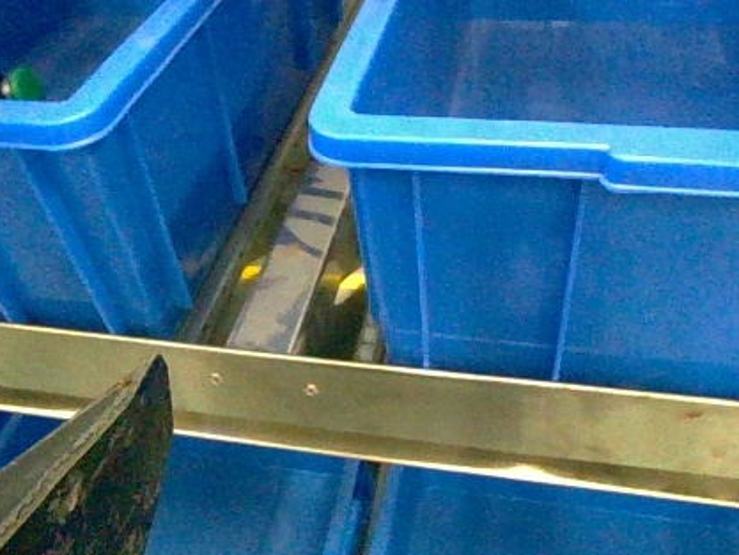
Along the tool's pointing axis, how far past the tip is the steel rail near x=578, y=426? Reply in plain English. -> In the pointing direction, the distance still to close between the jaws and the steel rail near x=578, y=426 is 180 millimetres.
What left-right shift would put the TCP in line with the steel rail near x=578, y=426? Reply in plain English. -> In the left-right direction, the steel rail near x=578, y=426 is displaced from the claw by 80 millimetres right.
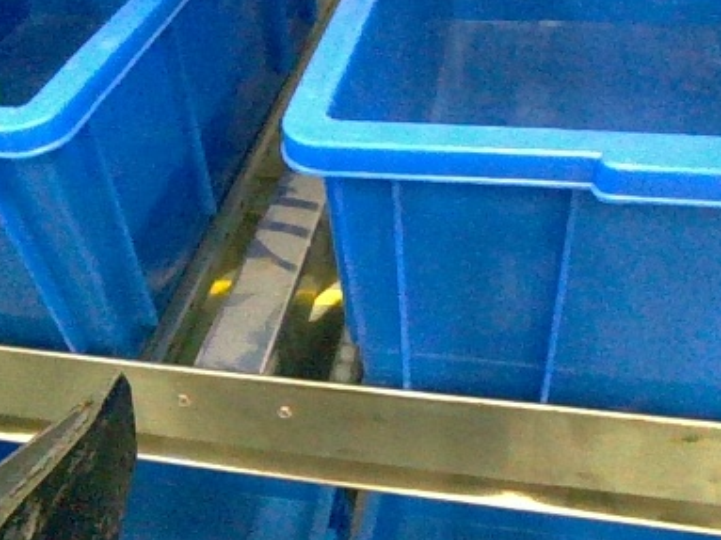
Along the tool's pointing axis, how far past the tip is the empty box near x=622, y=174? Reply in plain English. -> In the pointing direction, the distance still to close between the jaws and the empty box near x=622, y=174 is 152 millimetres.
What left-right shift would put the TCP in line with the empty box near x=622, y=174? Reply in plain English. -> In the left-right direction, the empty box near x=622, y=174 is displaced from the claw by 73 millimetres right.
